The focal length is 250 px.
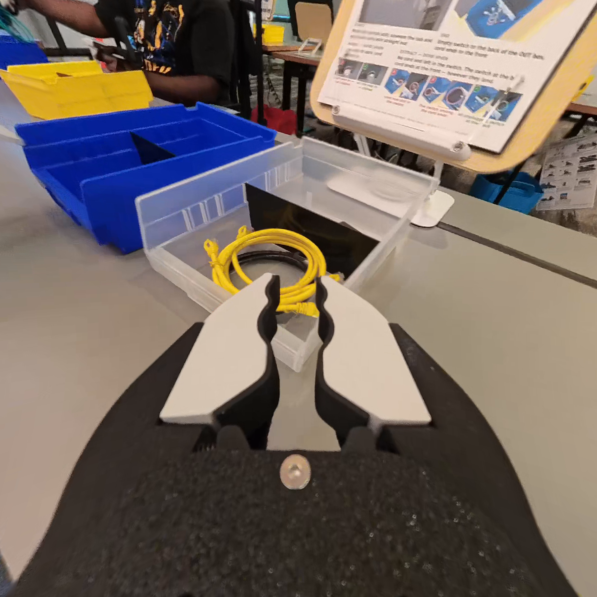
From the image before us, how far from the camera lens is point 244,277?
280 millimetres

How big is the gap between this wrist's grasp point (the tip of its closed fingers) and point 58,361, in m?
0.25

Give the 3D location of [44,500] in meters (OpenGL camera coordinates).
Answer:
(-0.170, -0.135, -0.168)

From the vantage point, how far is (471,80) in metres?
0.32

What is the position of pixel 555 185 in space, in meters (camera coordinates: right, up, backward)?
(1.734, 0.763, -1.690)

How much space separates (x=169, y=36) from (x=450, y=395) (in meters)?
1.54

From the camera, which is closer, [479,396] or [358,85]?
[479,396]

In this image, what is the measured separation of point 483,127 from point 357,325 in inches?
15.07

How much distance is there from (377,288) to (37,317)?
0.38 meters

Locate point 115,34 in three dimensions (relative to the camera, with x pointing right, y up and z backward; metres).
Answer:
(-0.815, 1.173, -1.114)

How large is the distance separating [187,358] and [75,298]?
29.3 centimetres

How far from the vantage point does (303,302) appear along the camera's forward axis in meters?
0.27

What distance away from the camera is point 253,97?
3.22 metres

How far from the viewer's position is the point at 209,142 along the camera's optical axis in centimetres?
50.7

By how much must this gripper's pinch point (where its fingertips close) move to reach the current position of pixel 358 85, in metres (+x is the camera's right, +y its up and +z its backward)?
(0.092, 0.316, -0.240)

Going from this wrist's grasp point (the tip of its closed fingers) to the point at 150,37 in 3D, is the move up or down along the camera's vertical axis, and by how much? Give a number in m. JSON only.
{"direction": "up", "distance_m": 1.071}

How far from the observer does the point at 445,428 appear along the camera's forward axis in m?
0.06

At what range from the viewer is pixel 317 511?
0.144 feet

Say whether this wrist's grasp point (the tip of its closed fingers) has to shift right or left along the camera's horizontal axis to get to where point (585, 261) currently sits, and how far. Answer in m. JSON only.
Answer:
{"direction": "right", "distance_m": 0.465}

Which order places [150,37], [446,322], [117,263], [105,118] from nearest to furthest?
[446,322] → [117,263] → [105,118] → [150,37]

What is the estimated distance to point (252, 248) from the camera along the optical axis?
1.176ft

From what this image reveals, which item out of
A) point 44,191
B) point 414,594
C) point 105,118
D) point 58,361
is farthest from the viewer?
point 44,191

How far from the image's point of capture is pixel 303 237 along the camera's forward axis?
0.31m

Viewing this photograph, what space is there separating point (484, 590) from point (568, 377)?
340 millimetres

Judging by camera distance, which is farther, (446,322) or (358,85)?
(358,85)

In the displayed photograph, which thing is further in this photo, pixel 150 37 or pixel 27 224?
pixel 150 37

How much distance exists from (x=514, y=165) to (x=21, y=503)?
56.2cm
